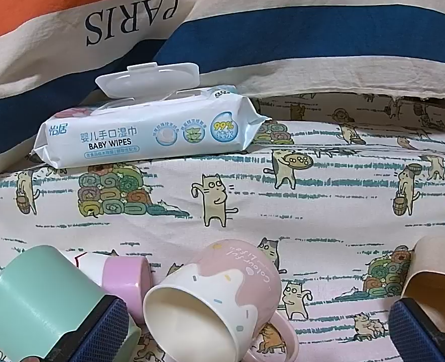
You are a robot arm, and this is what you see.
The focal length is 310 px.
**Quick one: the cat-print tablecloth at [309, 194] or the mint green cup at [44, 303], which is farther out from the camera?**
The cat-print tablecloth is the more distant one.

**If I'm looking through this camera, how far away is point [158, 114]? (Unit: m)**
0.259 m.

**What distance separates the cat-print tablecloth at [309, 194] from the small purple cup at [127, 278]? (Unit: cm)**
They're about 18.2 cm apart.

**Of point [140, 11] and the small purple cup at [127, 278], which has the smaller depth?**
The small purple cup at [127, 278] is closest.

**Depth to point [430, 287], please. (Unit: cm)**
The depth is 26.1 cm.

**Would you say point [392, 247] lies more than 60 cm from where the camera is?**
no

